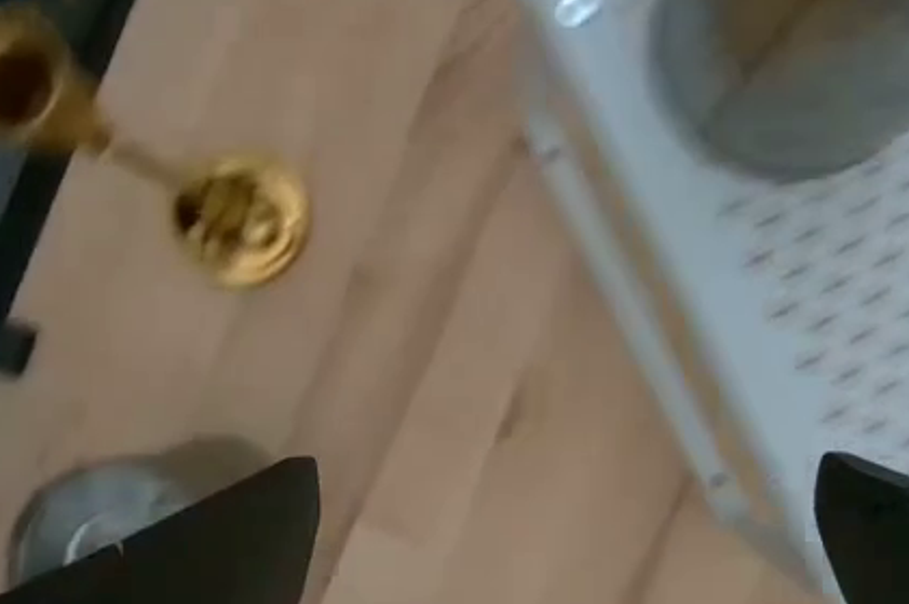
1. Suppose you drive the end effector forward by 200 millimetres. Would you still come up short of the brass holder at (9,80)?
no
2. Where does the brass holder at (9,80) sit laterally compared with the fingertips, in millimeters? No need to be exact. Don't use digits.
left by one hundred forty-three millimetres
